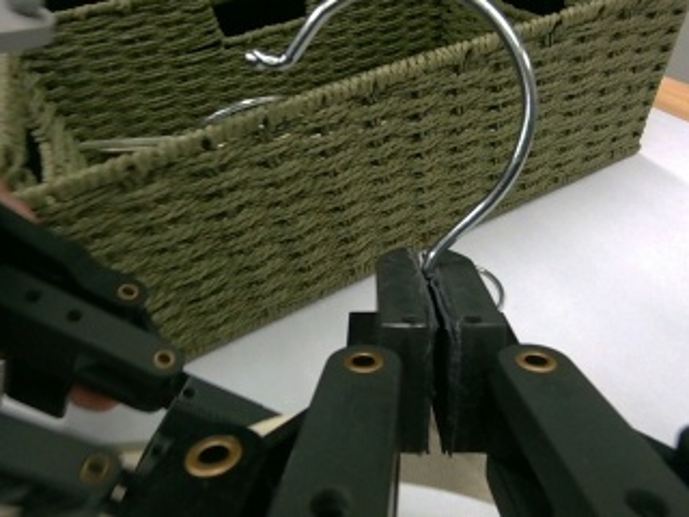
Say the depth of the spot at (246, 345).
26.2 cm

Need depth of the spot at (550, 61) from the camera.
24.5 cm

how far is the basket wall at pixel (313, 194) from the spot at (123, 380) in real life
12.8 cm

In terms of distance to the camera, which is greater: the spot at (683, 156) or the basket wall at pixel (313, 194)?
The spot at (683, 156)

